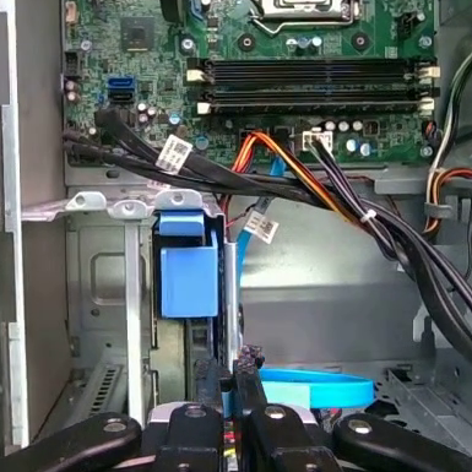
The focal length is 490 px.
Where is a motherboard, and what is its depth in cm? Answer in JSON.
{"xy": [229, 11], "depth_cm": 31.7}
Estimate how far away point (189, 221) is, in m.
0.176
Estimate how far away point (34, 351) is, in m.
0.250
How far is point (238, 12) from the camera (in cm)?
31.8
